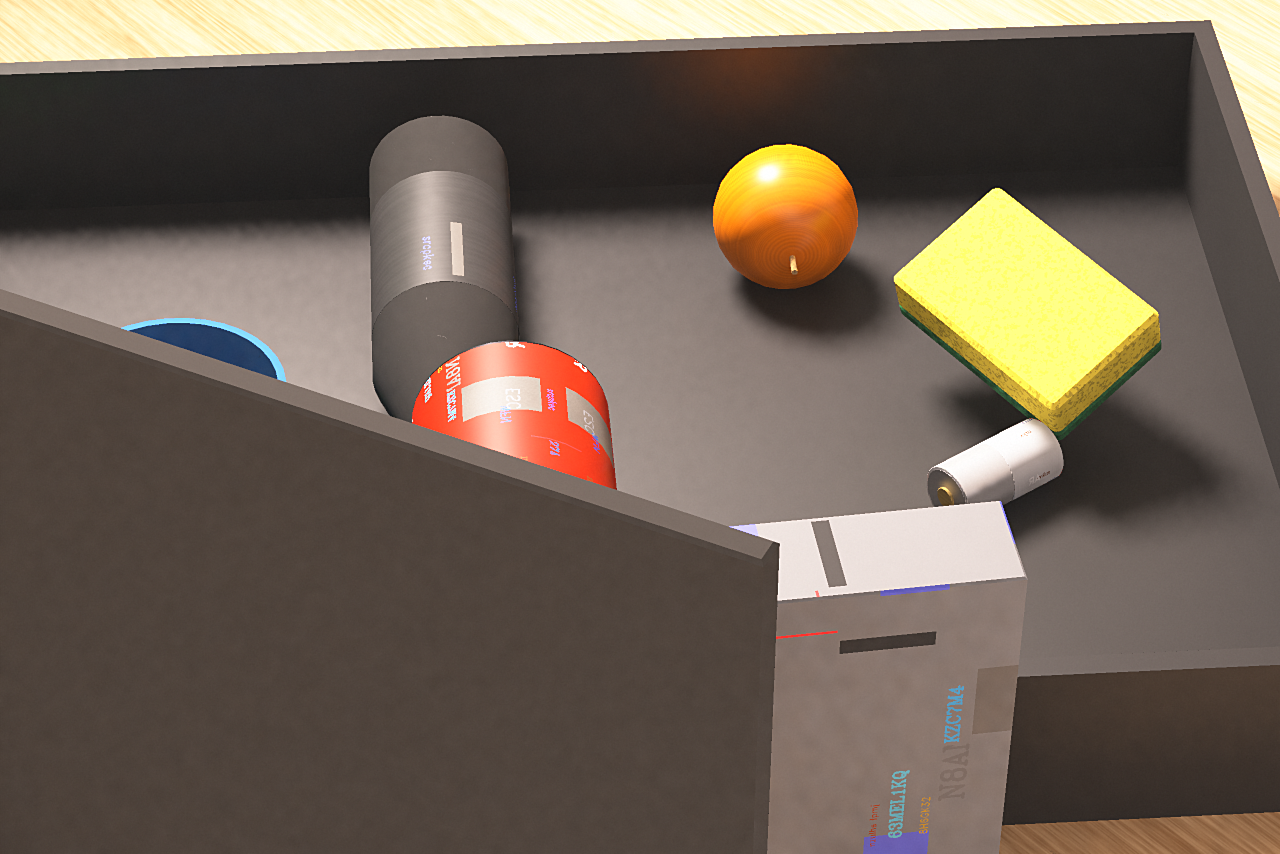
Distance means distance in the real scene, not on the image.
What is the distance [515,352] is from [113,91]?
306mm

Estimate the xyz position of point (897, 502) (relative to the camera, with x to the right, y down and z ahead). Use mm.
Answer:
(103, 30, 1371)

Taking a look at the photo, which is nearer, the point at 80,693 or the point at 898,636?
the point at 80,693

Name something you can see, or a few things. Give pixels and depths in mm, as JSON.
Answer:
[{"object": "sponge", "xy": [1028, 313], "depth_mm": 1372}]

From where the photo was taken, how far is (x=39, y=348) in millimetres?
758

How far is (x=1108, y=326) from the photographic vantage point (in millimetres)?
1363

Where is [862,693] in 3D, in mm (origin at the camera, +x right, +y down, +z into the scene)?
(73, 87, 1124)

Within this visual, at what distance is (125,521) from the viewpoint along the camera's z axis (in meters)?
0.781

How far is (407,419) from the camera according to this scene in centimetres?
135.2

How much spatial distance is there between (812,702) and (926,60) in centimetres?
45.6

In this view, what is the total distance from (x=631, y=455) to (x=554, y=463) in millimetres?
181

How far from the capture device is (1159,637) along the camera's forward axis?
51.68 inches

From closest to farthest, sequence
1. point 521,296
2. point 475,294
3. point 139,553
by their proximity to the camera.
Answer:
point 139,553
point 475,294
point 521,296

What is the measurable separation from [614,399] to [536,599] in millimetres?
688

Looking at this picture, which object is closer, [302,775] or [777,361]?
[302,775]

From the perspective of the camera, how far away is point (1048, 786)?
1.231m

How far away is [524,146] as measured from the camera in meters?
1.513

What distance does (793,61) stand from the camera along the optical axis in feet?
4.900
